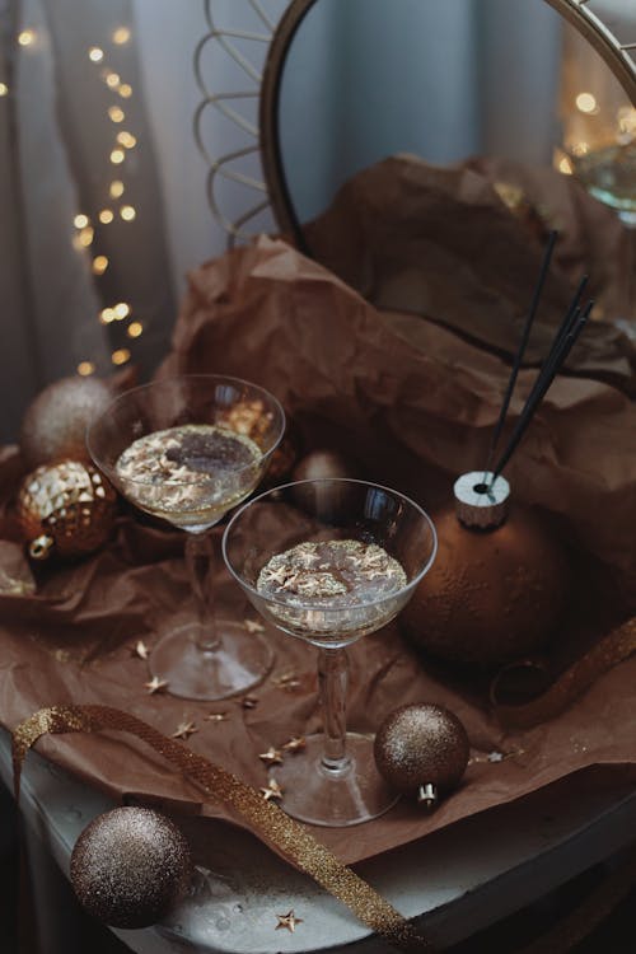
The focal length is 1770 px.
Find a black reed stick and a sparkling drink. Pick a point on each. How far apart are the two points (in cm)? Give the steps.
Black reed stick: pixel (522, 346), depth ≈ 85.0 cm
Sparkling drink: pixel (332, 589), depth ≈ 82.0 cm
Offset across the image ≈ 14.7 cm
Depth offset = 85.0 - 82.0 = 3.0 cm
Straight-line distance = √(offset across the image² + depth offset²) = √(14.7² + 3.0²) = 15.0 cm
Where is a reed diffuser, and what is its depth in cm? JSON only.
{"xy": [497, 538], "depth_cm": 87.3}
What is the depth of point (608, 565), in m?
0.908
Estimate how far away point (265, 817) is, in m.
0.811
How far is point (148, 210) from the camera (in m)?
1.145
